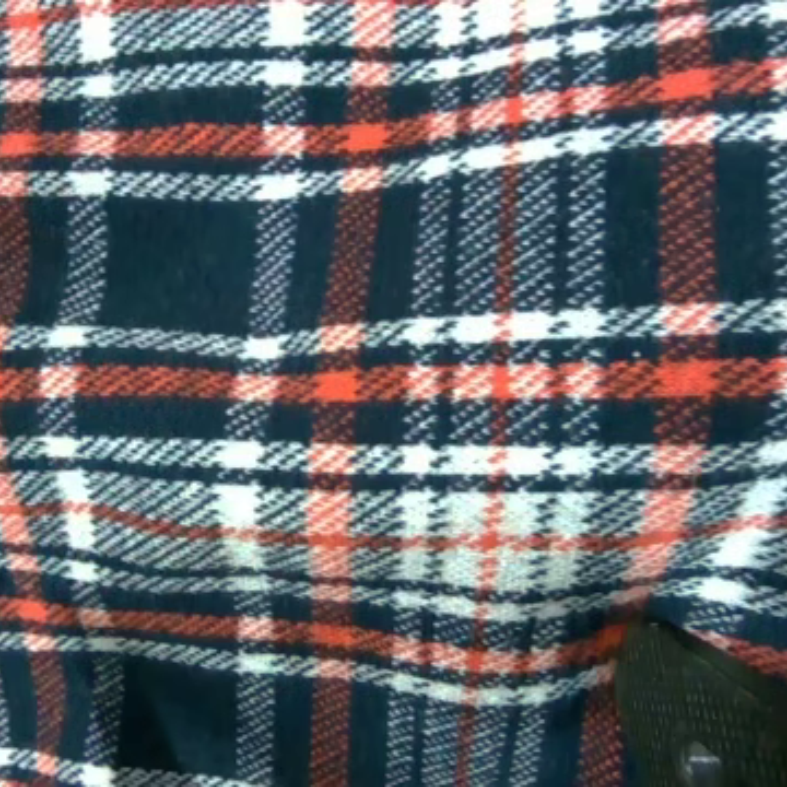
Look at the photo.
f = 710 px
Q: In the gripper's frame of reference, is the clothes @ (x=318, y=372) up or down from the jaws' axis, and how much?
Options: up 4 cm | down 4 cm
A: up 4 cm
